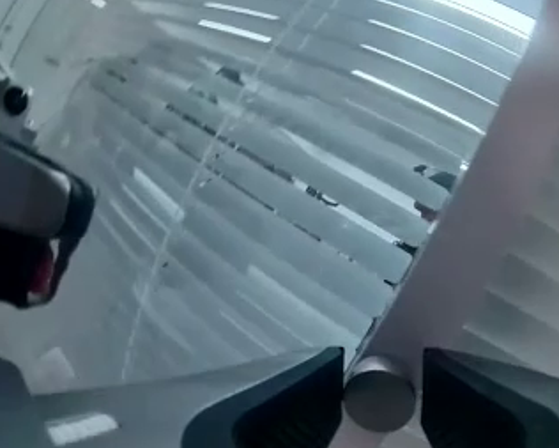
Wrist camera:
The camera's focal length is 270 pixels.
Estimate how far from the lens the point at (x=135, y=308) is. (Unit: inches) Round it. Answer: 9 inches from the camera.
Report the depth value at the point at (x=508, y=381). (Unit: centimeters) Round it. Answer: The depth is 5 centimeters.
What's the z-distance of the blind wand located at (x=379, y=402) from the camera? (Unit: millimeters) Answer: Roughly 90 millimeters.
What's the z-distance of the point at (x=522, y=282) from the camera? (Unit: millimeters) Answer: Roughly 100 millimeters.
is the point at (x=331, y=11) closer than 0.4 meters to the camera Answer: yes
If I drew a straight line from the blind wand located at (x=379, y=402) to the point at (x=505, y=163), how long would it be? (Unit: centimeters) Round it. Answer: Somewhere around 12 centimeters.
